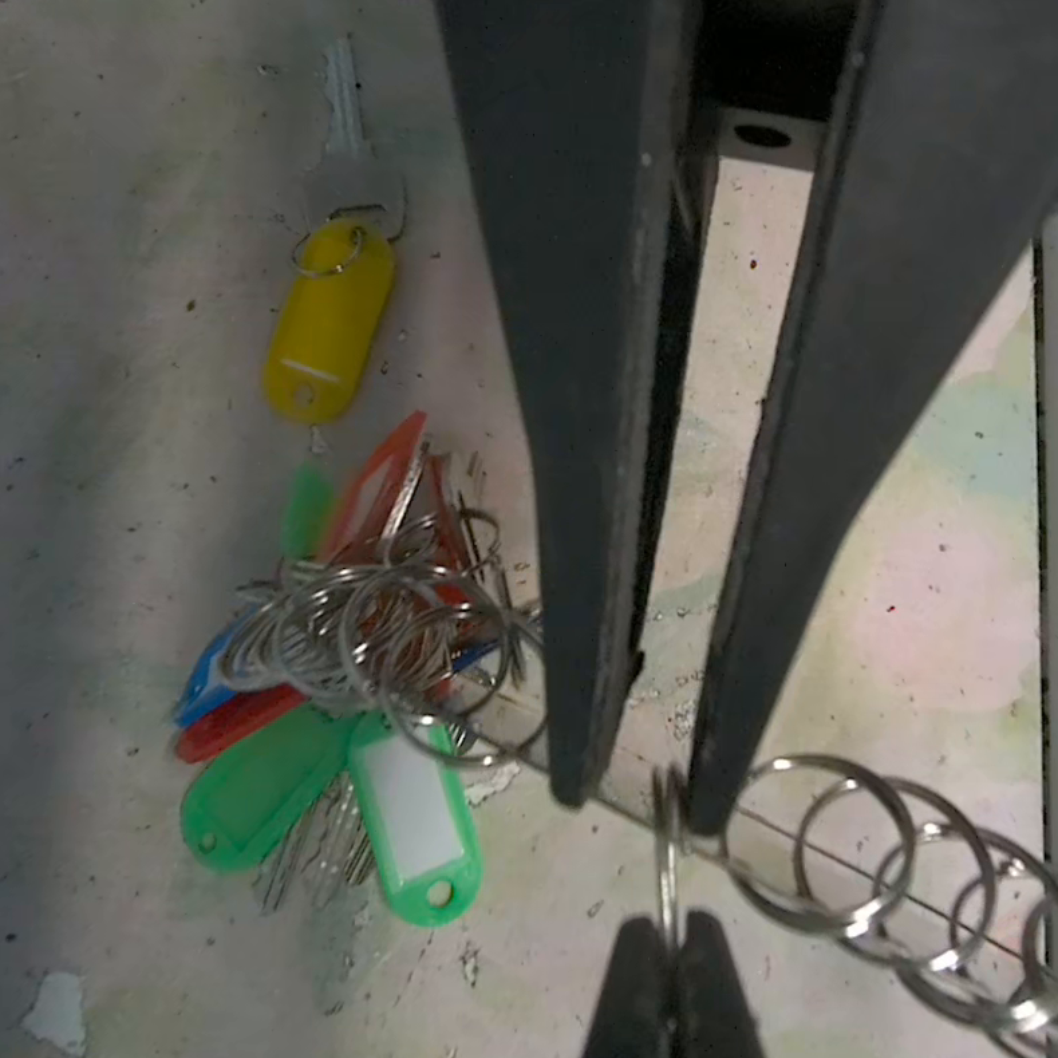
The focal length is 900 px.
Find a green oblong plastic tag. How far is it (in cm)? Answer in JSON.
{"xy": [417, 813], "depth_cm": 19.6}
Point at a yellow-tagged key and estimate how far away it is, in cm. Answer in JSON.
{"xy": [344, 261], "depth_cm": 22.0}
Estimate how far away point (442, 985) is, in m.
0.206
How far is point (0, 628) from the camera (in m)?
0.209
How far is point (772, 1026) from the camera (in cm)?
21.1
